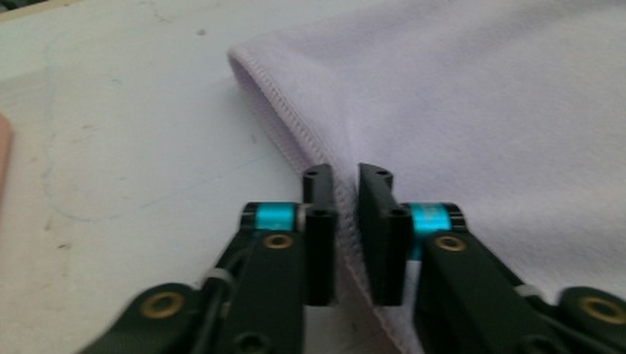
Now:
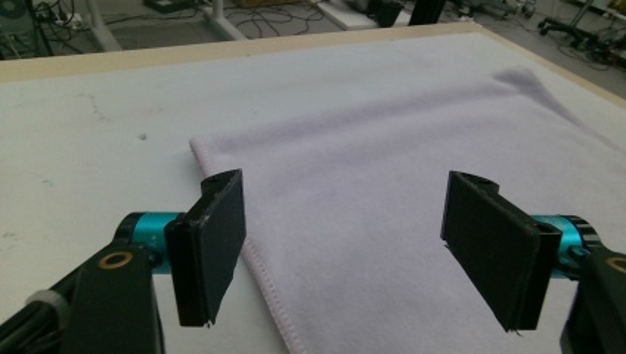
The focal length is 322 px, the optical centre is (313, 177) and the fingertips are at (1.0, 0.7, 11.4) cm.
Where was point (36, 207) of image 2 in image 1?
[107, 102]
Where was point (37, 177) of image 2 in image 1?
[107, 77]
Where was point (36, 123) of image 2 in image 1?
[105, 32]
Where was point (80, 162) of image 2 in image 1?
[144, 61]
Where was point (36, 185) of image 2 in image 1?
[106, 84]
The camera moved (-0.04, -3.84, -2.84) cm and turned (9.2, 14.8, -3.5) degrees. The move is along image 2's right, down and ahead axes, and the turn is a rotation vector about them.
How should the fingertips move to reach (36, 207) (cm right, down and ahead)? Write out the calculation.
In image 1: (107, 102)
Lens distortion: small
Corrected for the turn = (107, 102) rotated by (-9.2, -14.8, 3.5) degrees = (-22, 126)
Disparity in y = 126 - 207 = -81 px
Pixels from centre = 126 - 177 = -51 px
Depth = (focal length * move down - pixels from centre * move ahead) / disparity = (322 * (-3.84) - (-51) * (-2.84)) / (-81) = (-1236.48 - 144.84) / (-81) = -1381.32 / (-81) = 17.1 cm
Right of the camera: about -14.9 cm
Down from the camera: about 1.6 cm
From the fingertips = (right, down, depth) - fingertips = (-14.9, 1.6, 17.1) - (1.0, 0.7, 11.4) = (-15.9, 0.9, 5.7) cm
If I closed now, would that point be between the fingertips? no
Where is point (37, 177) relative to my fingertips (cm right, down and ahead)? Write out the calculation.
In image 1: (107, 77)
Lens distortion: small
Corrected for the turn = (107, 77) rotated by (-9.2, -14.8, 3.5) degrees = (-16, 98)
Disparity in y = 98 - 177 = -79 px
Pixels from centre = 98 - 177 = -79 px
Depth = (focal length * move down - pixels from centre * move ahead) / disparity = (322 * (-3.84) - (-79) * (-2.84)) / (-79) = (-1236.48 - 224.36) / (-79) = -1460.84 / (-79) = 18.5 cm
Right of the camera = (x - centre x) * depth / focal length = (37 - 313) * 18.5 / 322 = -15.9 cm
Down from the camera = (y - centre y) * depth / focal length = (177 - 177) * 18.5 / 322 = 0.0 cm
From the fingertips = (right, down, depth) - fingertips = (-15.9, 0.0, 18.5) - (1.0, 0.7, 11.4) = (-16.9, -0.7, 7.1) cm
If I closed now, would that point be between the fingertips? no
